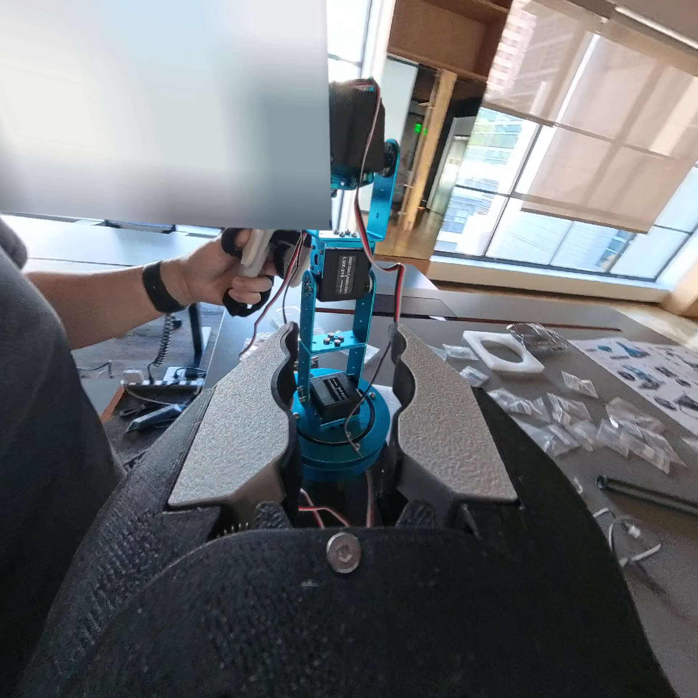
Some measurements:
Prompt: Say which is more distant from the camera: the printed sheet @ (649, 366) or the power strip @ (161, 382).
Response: power strip

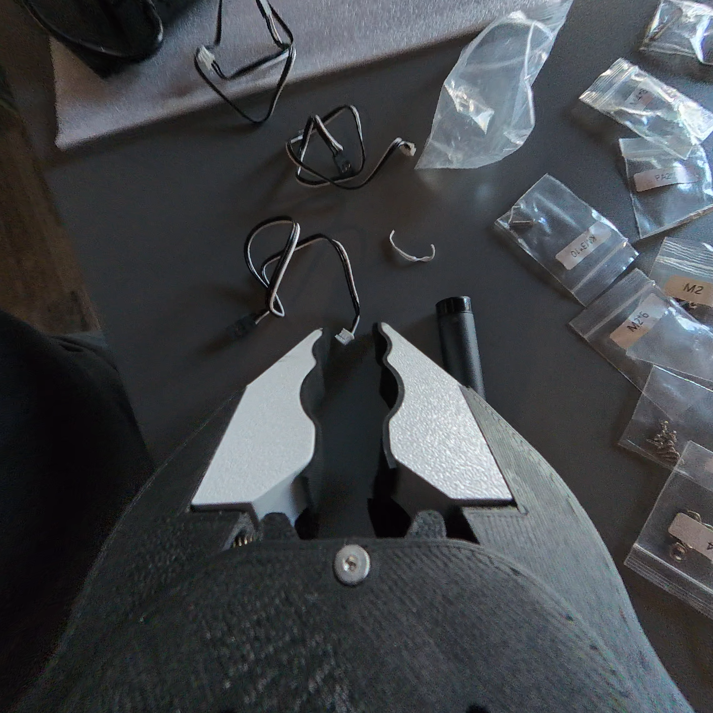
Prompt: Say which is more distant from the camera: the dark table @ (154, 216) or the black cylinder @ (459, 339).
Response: dark table

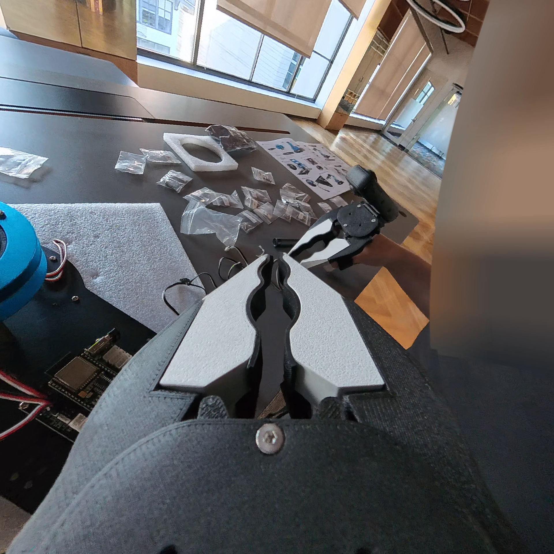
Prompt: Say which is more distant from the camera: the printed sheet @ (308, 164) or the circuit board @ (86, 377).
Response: printed sheet

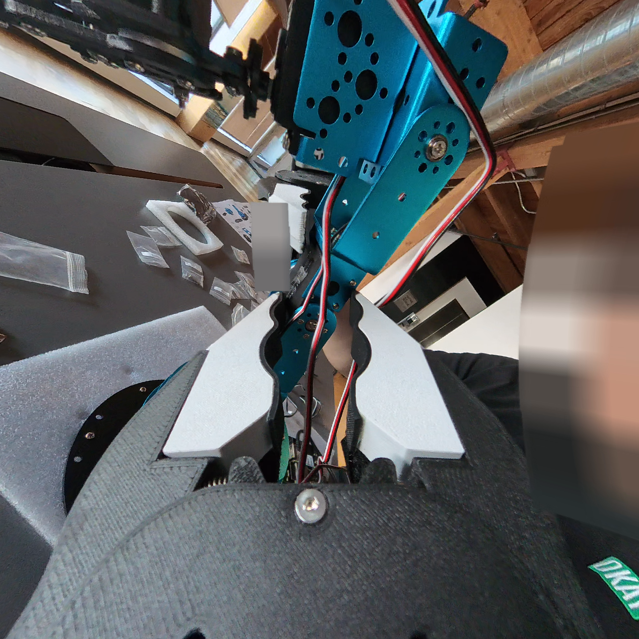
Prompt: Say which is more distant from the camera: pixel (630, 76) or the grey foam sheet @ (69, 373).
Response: pixel (630, 76)

